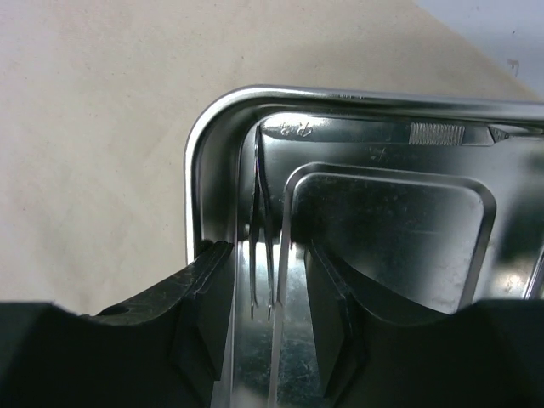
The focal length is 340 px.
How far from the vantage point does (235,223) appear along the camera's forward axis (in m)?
0.162

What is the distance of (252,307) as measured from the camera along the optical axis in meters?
0.179

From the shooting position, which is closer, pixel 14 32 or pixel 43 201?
pixel 14 32

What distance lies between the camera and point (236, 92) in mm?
110

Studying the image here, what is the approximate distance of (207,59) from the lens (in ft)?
0.496

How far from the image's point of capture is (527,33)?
12.7 centimetres

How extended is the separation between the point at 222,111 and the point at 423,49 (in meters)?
0.087

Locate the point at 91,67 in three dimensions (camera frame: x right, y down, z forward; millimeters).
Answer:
(-88, -66, 162)

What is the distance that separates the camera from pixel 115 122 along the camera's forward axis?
0.168 metres

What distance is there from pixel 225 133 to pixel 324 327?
8.0cm

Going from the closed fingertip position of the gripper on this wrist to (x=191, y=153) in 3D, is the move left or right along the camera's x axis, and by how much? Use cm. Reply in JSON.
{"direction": "left", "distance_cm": 2.5}

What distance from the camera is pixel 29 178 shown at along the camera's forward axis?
188 mm

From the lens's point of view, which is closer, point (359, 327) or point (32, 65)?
point (359, 327)

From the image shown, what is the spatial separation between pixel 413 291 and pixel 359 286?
0.089 meters

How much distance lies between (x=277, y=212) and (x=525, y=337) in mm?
132

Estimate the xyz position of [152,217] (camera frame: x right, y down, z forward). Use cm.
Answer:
(-6.3, 0.8, 18.0)

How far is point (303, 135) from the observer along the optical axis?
148mm

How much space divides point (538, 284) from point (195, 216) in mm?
157

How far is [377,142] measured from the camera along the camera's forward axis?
0.144 m

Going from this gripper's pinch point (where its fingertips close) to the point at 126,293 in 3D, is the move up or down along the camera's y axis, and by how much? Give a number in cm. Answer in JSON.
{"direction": "down", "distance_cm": 3.5}

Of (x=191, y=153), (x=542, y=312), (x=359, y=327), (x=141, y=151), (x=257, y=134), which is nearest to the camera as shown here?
(x=542, y=312)

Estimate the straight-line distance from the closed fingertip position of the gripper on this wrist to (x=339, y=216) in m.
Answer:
0.038

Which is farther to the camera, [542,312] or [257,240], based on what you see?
[257,240]

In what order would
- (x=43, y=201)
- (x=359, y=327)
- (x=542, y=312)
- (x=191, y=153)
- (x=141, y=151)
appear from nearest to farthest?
1. (x=542, y=312)
2. (x=359, y=327)
3. (x=191, y=153)
4. (x=141, y=151)
5. (x=43, y=201)

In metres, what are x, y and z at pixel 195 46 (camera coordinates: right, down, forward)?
(-0.034, -0.071, 0.151)

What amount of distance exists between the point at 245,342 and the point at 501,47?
183 millimetres

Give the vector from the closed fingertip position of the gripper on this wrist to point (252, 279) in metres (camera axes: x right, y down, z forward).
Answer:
(-0.006, 0.021, 0.024)
